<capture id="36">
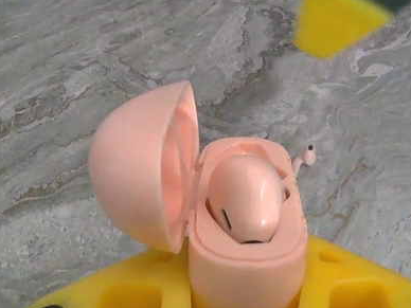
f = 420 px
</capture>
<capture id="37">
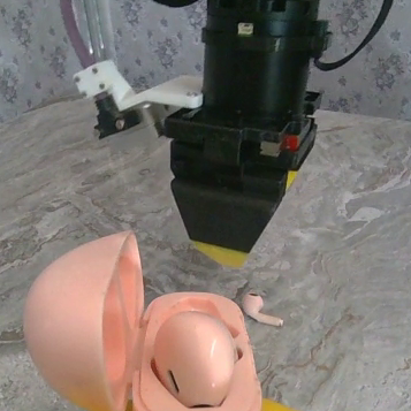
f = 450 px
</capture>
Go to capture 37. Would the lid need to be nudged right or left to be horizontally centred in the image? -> right
